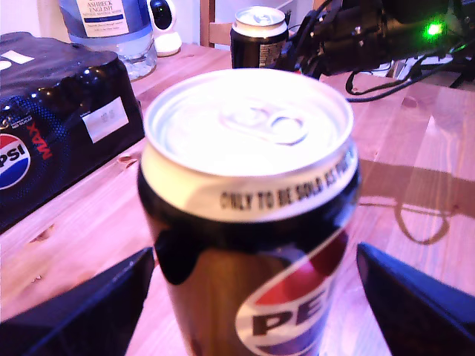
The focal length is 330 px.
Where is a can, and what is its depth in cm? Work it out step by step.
Pixel: (260, 31)
Opposite edges: (231, 37), (287, 37)
Apparent size = 287 - 231 = 56 px
Physical size: about 6.1 cm
Depth = focal length * physical size / apparent size = 330 * 6.1 / 56 = 35.9 cm
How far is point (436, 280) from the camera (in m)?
0.098
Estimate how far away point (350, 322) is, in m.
0.281
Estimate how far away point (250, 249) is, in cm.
8.1
